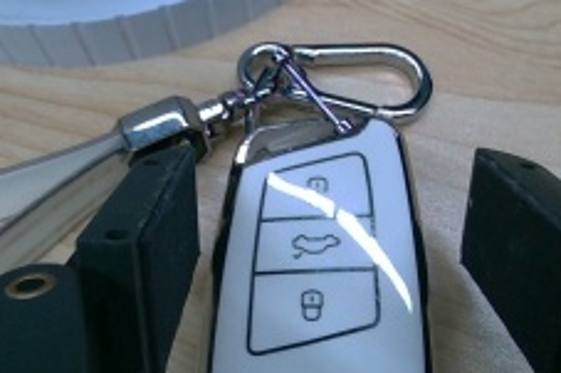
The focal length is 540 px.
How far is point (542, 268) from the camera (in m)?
0.07
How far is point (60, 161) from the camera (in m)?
0.12
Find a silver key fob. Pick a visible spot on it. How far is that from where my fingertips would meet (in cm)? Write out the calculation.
Where the fingertips would meet: at (330, 201), depth ~ 11.2 cm
Silver key fob: at (317, 364), depth ~ 8.8 cm
Forward = object depth - fingertip depth = 8.8 - 11.2 = -2.4 cm
Right of the fingertips ~ -0.4 cm
Down from the fingertips ~ 2.5 cm
Straight-line distance = sqrt(forward**2 + right**2 + down**2) = sqrt((-2.4)**2 + (-0.4)**2 + 2.5**2) = 3.5 cm
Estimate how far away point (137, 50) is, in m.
0.13
